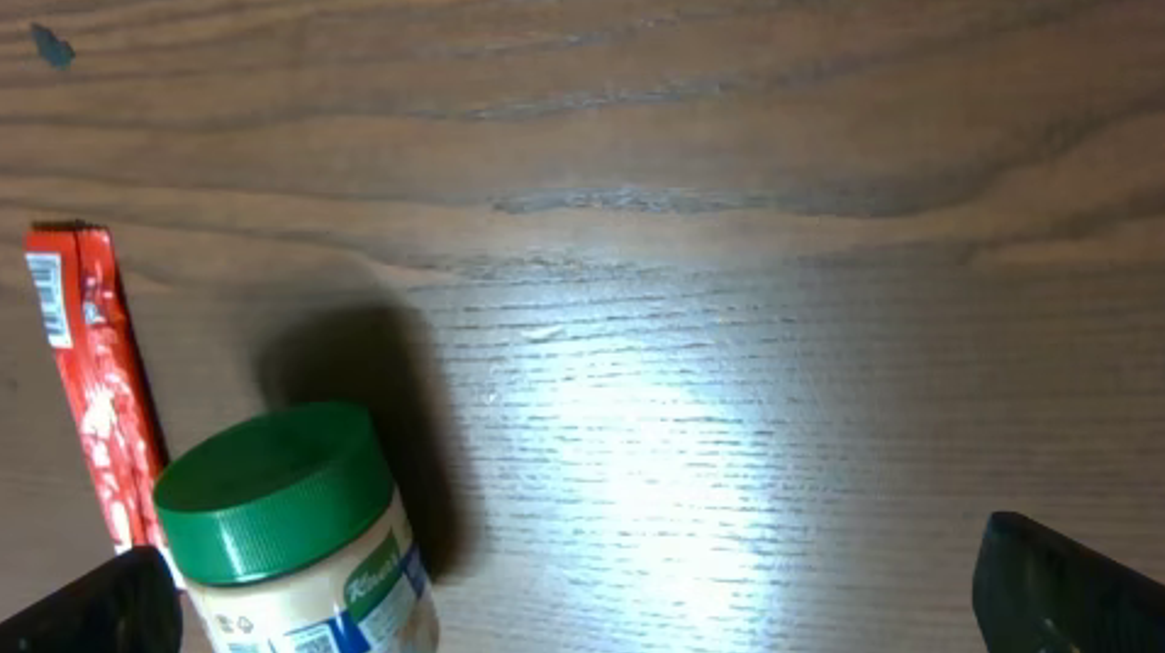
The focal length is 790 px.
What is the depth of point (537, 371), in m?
0.240
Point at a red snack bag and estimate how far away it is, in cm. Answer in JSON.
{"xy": [71, 266], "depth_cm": 26.8}
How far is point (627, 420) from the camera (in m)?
0.238
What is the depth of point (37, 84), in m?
0.249
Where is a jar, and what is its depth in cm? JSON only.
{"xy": [279, 498], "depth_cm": 21.1}
